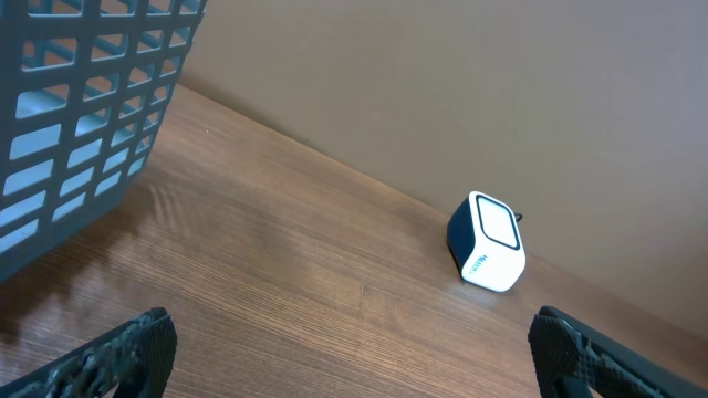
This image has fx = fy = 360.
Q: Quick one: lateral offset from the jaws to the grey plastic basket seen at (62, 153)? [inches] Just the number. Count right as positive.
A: -6.2
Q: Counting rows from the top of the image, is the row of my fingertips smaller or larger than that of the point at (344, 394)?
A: smaller
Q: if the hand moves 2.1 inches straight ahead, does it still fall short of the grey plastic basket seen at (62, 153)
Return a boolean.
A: true
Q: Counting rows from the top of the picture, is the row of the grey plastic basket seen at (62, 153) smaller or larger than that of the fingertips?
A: smaller
